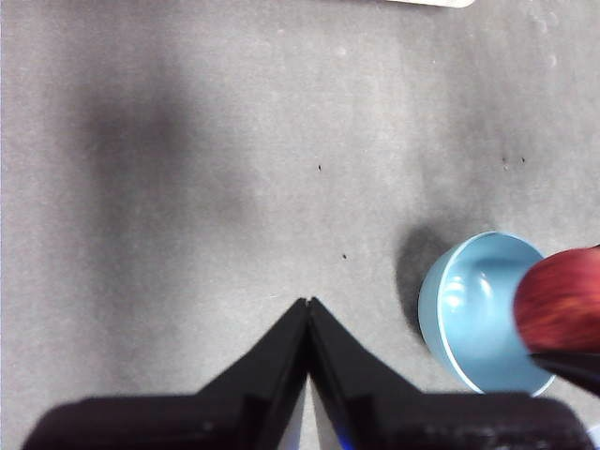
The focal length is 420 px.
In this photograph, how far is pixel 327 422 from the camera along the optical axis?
0.304 feet

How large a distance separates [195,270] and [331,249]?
0.102 m

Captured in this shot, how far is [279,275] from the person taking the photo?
0.309m

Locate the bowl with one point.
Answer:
(473, 314)

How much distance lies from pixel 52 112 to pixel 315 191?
0.607 ft

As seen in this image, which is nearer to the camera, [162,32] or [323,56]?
[162,32]

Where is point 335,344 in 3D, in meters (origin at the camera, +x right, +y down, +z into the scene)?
(0.006, 0.027, 0.098)

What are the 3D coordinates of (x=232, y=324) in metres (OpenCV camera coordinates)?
(-0.051, 0.068, 0.291)

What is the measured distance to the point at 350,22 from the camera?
369mm

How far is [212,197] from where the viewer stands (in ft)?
0.989

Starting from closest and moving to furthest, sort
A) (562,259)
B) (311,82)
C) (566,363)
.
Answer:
(566,363), (562,259), (311,82)

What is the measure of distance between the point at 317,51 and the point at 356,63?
3.6cm

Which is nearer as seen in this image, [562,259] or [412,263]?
[562,259]

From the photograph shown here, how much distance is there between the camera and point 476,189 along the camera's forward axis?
0.386 m

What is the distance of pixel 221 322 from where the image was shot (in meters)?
0.288

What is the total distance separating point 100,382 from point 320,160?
214mm

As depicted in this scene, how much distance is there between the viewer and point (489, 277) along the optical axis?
0.363m

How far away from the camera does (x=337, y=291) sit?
0.322 meters
